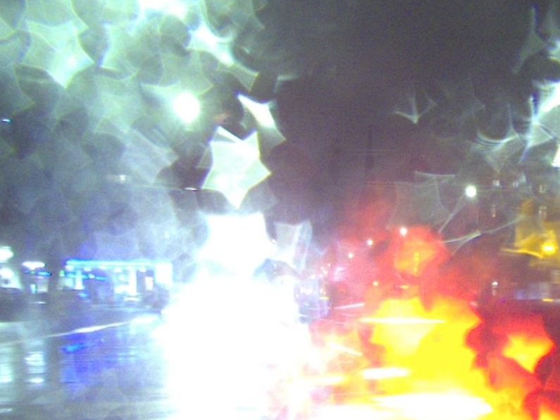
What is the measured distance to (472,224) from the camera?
598 centimetres

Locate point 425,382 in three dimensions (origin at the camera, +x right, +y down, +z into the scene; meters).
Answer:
(0.76, 0.85, 3.48)

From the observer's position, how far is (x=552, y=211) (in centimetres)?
2869

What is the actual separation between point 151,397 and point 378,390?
7009 millimetres

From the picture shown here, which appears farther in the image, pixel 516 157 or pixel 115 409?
pixel 516 157

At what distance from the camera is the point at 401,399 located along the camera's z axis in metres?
3.48

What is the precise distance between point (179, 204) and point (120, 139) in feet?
21.5

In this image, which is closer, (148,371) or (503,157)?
(148,371)

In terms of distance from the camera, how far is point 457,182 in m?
28.8

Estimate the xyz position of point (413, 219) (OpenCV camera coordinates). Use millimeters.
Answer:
(1202, 76, 6158)

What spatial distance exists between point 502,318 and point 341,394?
3.39 feet

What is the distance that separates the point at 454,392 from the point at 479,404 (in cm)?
16

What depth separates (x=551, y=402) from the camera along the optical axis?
11.9 feet

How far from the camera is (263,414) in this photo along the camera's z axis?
8.62 meters

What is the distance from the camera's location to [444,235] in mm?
5979

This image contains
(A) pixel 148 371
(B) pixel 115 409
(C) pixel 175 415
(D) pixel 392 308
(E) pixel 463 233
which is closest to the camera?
(D) pixel 392 308

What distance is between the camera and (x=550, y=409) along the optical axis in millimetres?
3603

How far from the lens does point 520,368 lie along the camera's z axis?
3701 millimetres

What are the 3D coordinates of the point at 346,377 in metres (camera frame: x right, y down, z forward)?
(0.39, 0.92, 3.89)

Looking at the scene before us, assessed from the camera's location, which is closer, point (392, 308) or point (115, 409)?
point (392, 308)

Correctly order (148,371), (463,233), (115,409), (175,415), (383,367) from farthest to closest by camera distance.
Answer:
1. (148,371)
2. (115,409)
3. (175,415)
4. (463,233)
5. (383,367)

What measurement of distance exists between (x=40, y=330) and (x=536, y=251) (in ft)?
67.3

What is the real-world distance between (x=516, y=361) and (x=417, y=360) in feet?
1.97
